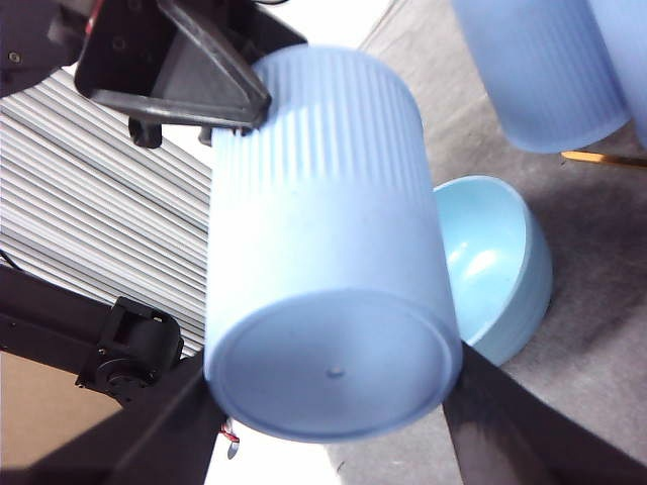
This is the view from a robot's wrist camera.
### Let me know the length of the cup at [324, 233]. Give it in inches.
I make the cup at [324, 233] about 3.9 in.

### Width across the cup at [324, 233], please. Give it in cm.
It's about 5.3 cm across.

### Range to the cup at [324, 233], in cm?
Maybe 8.7 cm.

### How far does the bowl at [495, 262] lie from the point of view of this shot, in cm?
The bowl at [495, 262] sits about 27.7 cm away.

